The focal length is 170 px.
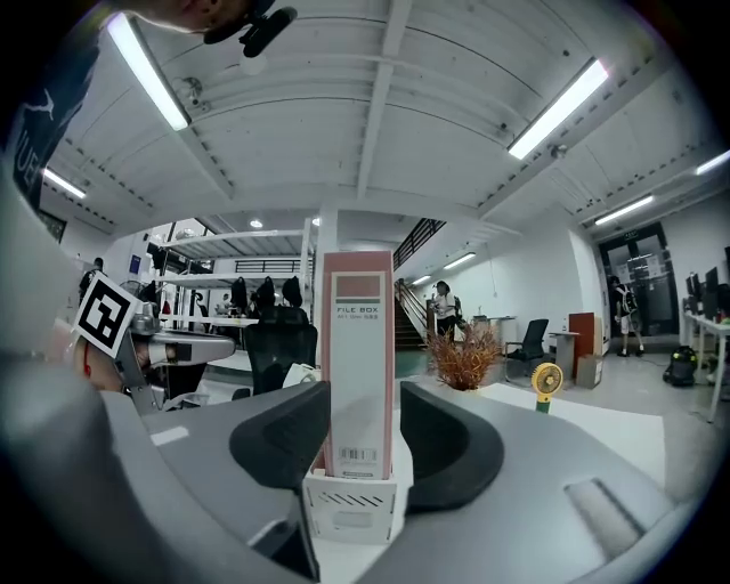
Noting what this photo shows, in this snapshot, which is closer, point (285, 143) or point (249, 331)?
point (249, 331)

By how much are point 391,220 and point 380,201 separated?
115.99 inches

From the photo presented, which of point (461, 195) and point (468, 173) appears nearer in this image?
point (468, 173)

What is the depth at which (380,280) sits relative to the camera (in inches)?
4.89

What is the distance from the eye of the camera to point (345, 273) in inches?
4.97

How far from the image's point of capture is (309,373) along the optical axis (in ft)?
3.559

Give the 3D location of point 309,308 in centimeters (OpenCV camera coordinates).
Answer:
(-67.3, 16.9, 203.2)

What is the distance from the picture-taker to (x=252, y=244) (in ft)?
5.477

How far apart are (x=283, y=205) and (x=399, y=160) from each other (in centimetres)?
159.7

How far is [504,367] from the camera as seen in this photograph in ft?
6.998

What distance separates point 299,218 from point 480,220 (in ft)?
14.850

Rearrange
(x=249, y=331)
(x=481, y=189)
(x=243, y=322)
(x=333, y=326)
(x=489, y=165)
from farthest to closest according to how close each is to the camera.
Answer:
(x=481, y=189) → (x=489, y=165) → (x=243, y=322) → (x=249, y=331) → (x=333, y=326)

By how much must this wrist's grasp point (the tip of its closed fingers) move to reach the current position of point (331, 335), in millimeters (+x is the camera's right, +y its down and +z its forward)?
(-17, -24, 14)

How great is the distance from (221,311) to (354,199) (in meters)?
2.980

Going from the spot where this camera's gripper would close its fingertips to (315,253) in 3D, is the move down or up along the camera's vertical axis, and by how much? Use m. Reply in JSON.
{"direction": "up", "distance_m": 0.550}

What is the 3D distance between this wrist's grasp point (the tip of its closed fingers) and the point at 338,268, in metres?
0.076

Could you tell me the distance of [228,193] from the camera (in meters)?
1.816

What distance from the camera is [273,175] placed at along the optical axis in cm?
181.7

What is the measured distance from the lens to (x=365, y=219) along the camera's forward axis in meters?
4.846

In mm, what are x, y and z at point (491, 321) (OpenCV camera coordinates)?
(2608, 551, 3125)

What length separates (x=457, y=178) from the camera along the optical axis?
1.870m

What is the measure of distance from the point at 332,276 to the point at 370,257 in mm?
31

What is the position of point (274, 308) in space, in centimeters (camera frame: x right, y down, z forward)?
(-63.4, 9.7, 112.4)

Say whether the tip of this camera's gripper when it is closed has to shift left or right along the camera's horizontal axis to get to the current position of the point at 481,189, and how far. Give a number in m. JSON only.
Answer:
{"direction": "right", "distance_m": 1.668}

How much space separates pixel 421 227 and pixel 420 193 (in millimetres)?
2420

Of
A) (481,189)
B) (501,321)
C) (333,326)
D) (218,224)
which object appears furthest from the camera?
(218,224)

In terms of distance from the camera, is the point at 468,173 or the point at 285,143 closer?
the point at 285,143
